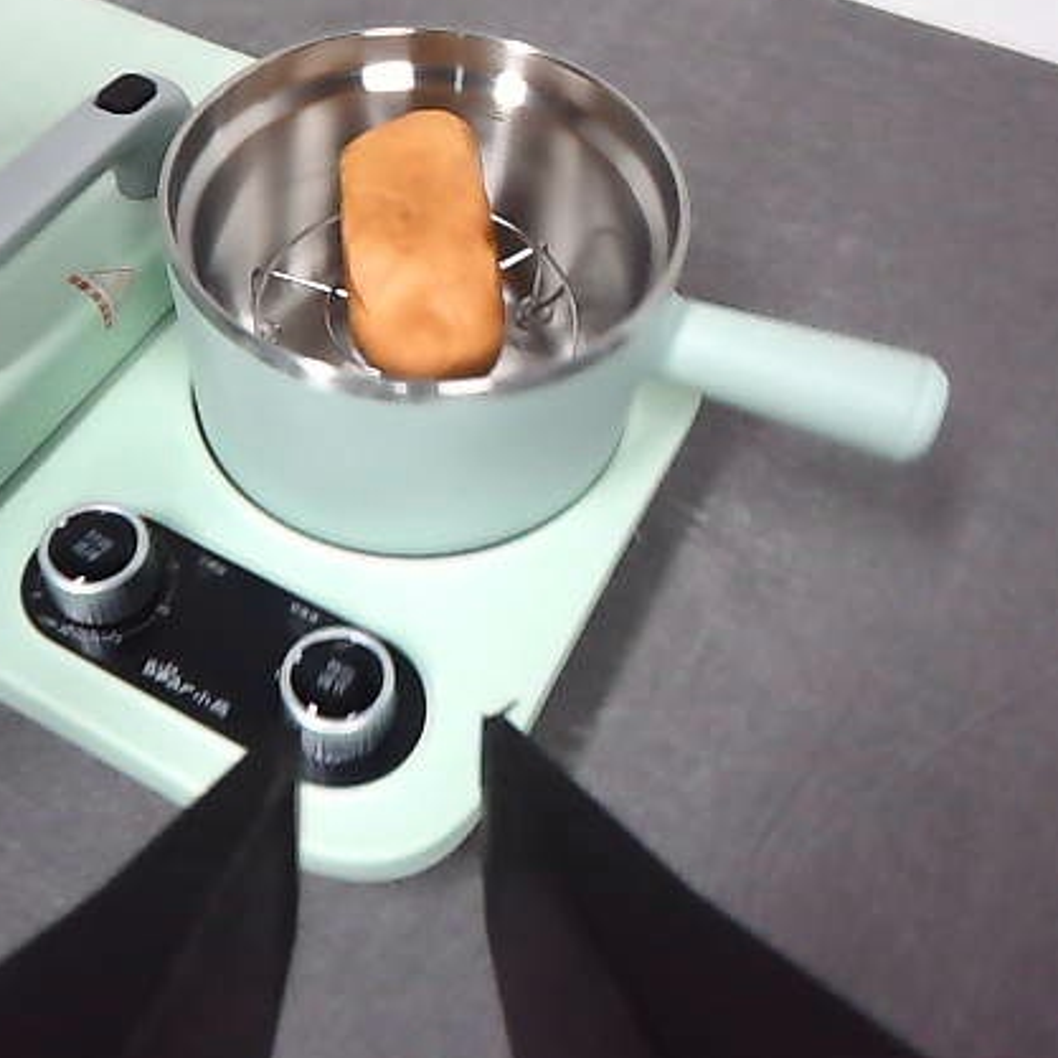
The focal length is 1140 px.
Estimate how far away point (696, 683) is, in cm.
40.3
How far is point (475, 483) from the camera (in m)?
0.336
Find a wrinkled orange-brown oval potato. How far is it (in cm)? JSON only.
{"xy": [419, 234], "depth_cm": 33.9}
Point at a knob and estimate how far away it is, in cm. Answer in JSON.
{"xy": [341, 666], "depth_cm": 32.4}
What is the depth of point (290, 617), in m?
0.350
